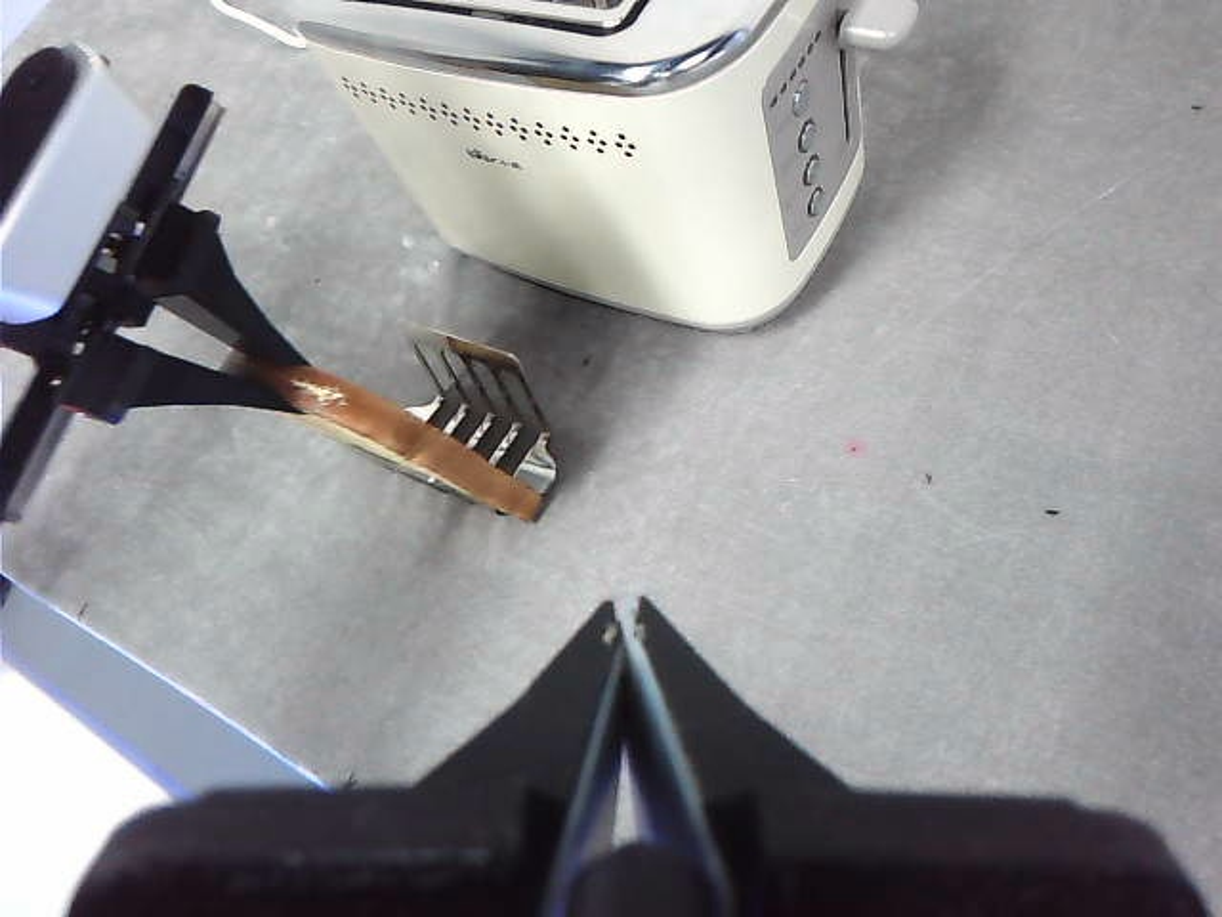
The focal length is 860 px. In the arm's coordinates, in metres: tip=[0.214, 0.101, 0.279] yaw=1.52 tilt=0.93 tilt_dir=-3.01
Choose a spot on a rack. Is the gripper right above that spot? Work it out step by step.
Rack: pixel (487, 423)
Where the gripper would land: (777, 868)
Gap right in the image ~ -0.144 m
Gap up in the image ~ 0.228 m
Image right, in the arm's axes = (cos(yaw), sin(yaw)) = (cos(1.52), sin(1.52)) = (0.051, 0.999)
Image up, in the arm's axes = (-sin(yaw), cos(yaw)) = (-0.999, 0.051)
Move = gap right * image right + gap up * image up = -0.144 * (0.051, 0.999) + 0.228 * (-0.999, 0.051) = (-0.235, -0.132) m
Goal = tip + move = (0.214, 0.101) + (-0.235, -0.132) = (-0.021, -0.031) m
Distance to move = sqrt((-0.235)**2 + (-0.132)**2) = 0.270 m
Lined up (within 0.02 m)? 0.270 >= 0.02, so no
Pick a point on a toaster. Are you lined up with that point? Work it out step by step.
Toaster: pixel (611, 161)
Where the gripper would land: (777, 868)
Gap right in the image ~ -0.038 m
Gap up in the image ~ 0.258 m
Image right, in the arm's axes = (cos(yaw), sin(yaw)) = (cos(1.52), sin(1.52)) = (0.051, 0.999)
Image up, in the arm's axes = (-sin(yaw), cos(yaw)) = (-0.999, 0.051)
Move = gap right * image right + gap up * image up = -0.038 * (0.051, 0.999) + 0.258 * (-0.999, 0.051) = (-0.260, -0.025) m
Goal = tip + move = (0.214, 0.101) + (-0.260, -0.025) = (-0.046, 0.076) m
Distance to move = sqrt((-0.260)**2 + (-0.025)**2) = 0.261 m
Lined up (within 0.02 m)? 0.261 >= 0.02, so no
